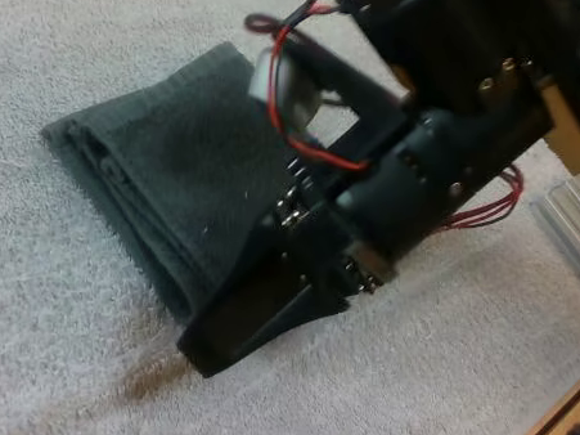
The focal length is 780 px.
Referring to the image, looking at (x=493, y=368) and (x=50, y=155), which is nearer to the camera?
(x=50, y=155)

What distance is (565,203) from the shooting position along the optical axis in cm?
57.6

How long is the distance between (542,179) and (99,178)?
0.36m

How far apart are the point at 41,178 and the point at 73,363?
0.08 meters

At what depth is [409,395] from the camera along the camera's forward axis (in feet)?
1.33

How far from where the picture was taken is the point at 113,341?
316 millimetres

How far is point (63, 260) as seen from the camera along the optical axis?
0.32 m

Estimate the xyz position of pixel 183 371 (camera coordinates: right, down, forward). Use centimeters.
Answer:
(-4.5, 6.4, 33.0)

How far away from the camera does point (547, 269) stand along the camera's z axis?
0.54 m

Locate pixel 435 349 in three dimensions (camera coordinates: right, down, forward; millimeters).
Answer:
(80, 73, 435)

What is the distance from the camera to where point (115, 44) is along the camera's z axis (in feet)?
1.28

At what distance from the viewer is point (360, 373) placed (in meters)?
0.39

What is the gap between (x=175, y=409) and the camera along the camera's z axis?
32.1 centimetres

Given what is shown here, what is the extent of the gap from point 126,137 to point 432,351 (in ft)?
0.67

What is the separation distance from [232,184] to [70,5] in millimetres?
120

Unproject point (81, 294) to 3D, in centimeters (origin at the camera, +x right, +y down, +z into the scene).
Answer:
(-8.4, 3.1, 31.7)

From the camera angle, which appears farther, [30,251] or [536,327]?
[536,327]

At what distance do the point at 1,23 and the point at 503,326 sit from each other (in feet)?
1.08

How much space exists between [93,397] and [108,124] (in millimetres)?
125

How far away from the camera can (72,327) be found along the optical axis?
1.014 ft

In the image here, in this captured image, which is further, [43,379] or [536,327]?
[536,327]
